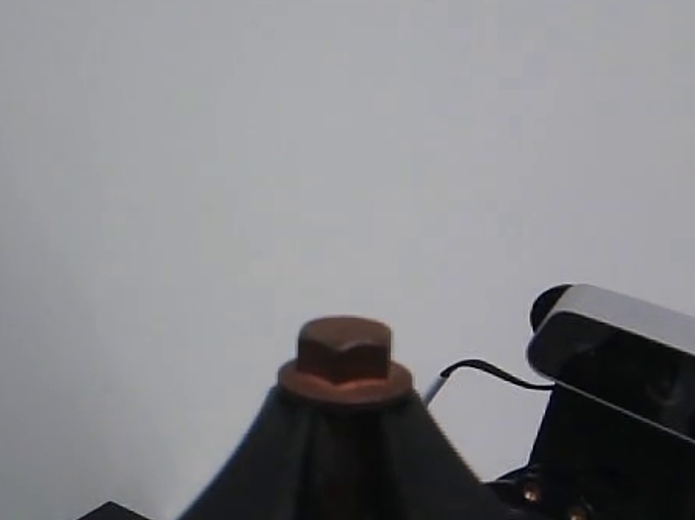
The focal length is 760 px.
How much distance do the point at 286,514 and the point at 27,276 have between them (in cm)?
86.1

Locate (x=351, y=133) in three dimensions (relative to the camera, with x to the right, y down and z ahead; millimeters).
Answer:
(3, -114, 682)

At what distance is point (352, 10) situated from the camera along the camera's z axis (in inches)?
25.63

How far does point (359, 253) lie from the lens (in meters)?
0.707

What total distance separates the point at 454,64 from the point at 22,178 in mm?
498

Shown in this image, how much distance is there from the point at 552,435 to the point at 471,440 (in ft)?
1.626

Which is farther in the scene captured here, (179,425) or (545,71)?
(179,425)

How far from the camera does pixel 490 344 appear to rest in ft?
2.226

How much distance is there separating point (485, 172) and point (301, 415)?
1.848 ft

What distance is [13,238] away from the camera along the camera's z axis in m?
0.859

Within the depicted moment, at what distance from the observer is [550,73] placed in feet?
1.980

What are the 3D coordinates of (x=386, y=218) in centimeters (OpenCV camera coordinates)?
(3.6, -3.8, 68.9)

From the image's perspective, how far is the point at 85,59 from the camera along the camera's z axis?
76.9 cm

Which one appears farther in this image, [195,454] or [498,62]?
[195,454]

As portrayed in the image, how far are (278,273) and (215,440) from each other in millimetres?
206

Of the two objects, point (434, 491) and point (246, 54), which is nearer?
point (434, 491)

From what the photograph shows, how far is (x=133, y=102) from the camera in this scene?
761 millimetres

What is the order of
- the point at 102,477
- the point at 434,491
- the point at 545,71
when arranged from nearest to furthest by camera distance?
the point at 434,491 < the point at 545,71 < the point at 102,477

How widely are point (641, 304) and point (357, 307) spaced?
52.0 centimetres

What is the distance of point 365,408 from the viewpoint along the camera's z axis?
9.6 centimetres

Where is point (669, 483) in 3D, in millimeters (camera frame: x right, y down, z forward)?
(86, 60, 212)

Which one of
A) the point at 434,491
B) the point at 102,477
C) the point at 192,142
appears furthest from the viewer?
the point at 102,477

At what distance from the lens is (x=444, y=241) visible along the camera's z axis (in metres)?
0.673
